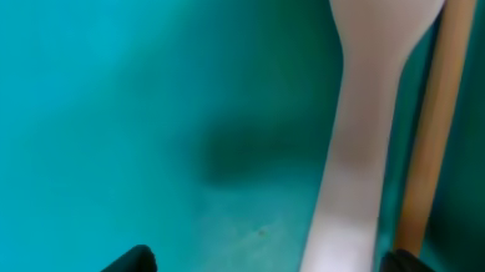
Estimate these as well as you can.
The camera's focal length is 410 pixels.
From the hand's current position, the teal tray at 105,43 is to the left.
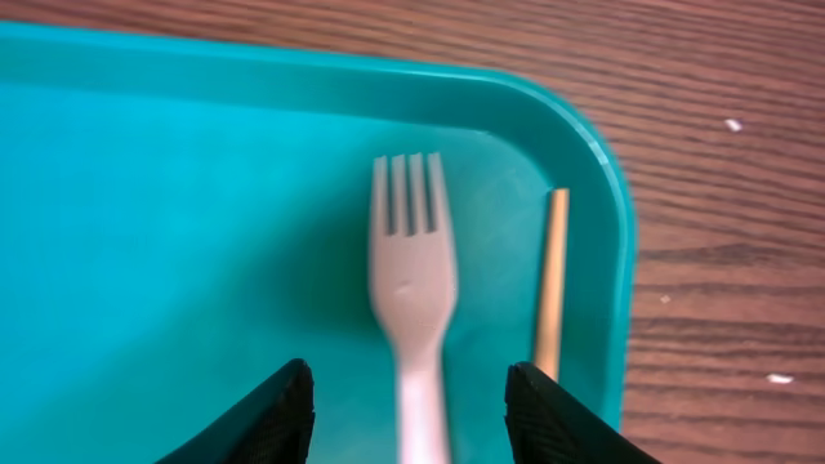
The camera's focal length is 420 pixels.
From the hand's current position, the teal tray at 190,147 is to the left.
